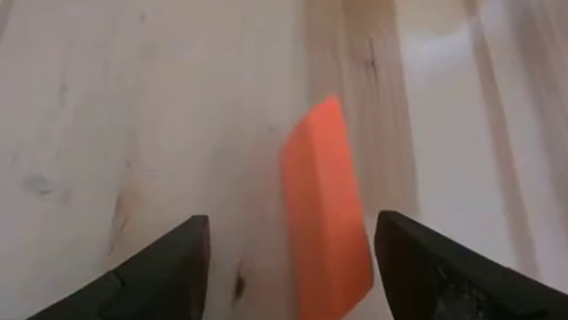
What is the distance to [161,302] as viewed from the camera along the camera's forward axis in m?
0.066

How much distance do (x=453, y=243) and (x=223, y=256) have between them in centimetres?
5.6

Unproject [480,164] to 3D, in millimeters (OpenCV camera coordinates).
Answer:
(70, 1, 161)

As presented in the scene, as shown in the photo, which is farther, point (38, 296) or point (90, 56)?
point (90, 56)

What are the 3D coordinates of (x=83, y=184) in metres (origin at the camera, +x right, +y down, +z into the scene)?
(-0.051, 0.006, 0.109)

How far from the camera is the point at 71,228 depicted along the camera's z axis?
0.341 ft

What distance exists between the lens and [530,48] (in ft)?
0.666

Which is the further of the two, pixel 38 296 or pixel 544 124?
pixel 544 124

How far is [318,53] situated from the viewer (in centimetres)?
15.7

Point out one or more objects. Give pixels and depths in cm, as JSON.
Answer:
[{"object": "orange eraser", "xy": [326, 219], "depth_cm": 10.9}]

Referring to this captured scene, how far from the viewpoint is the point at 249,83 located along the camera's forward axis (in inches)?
5.54

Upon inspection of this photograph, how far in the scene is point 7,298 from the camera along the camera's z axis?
0.093 metres

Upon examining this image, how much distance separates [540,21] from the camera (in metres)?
0.217

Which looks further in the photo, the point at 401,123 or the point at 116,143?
the point at 401,123

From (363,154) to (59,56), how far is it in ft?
0.318

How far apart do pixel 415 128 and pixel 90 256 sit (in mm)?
112

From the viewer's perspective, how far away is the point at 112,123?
0.119 meters

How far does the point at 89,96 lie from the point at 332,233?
0.076 metres
